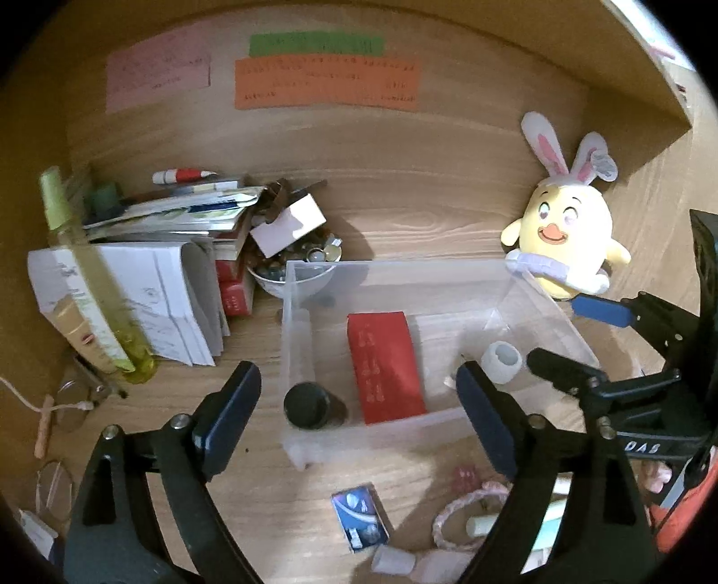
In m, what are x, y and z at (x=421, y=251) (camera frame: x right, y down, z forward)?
(0.095, -0.059, 0.405)

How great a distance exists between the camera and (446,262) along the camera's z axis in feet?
0.88

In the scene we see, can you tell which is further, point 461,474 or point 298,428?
point 461,474

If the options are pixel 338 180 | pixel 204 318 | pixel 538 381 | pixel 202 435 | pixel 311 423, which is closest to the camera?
pixel 202 435

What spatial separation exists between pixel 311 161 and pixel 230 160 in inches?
3.81

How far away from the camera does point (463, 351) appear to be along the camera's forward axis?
0.27 metres

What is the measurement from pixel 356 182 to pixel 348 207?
3.4 centimetres

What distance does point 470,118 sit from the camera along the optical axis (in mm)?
288

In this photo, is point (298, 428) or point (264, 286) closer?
point (298, 428)

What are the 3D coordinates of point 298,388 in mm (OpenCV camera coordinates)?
(-31, 50, 133)

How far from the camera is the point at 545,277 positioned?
1.017ft

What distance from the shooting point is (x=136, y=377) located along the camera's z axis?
20.2 centimetres

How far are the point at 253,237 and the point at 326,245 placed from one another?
8.1 centimetres

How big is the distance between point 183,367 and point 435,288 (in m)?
0.28

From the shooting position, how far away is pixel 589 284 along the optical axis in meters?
0.26

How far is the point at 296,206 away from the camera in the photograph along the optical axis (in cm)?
25.6

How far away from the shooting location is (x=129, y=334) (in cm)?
19.1
